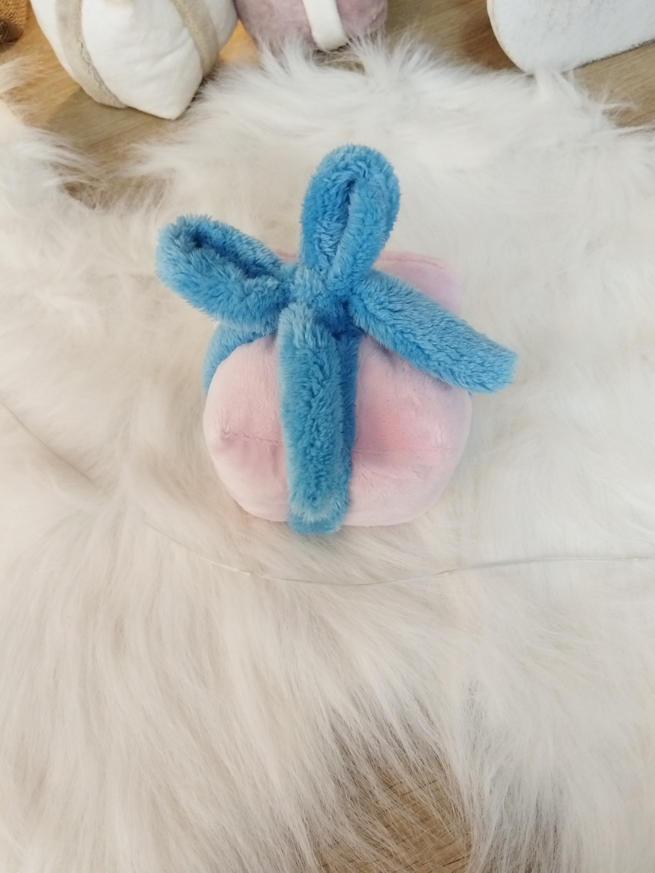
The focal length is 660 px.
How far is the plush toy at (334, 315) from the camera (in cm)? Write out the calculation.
Edge pixels: (198, 215), (334, 532)
Actual size ≈ 16.7 cm
Size in the image = √((334 − 198)² + (532 − 215)²) = 345 px
Depth = focal length × actual size / size in the image = 660 × 16.7 / 345 = 31.9 cm
